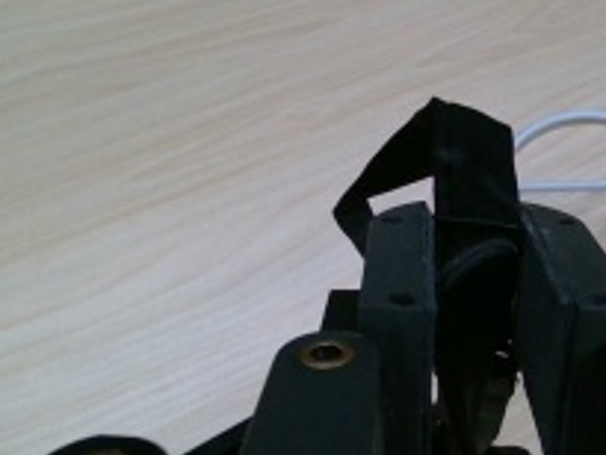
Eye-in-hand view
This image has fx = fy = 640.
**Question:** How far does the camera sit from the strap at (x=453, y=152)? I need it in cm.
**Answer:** 12.2 centimeters.

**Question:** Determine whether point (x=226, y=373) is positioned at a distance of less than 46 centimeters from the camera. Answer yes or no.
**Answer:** Yes.

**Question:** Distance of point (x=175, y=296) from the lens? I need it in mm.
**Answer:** 336 millimeters.

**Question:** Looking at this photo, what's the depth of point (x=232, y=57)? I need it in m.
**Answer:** 0.408 meters.

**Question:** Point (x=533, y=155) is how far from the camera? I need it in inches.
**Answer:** 14.1 inches.

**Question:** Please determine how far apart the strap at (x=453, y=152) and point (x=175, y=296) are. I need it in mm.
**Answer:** 238 millimeters.

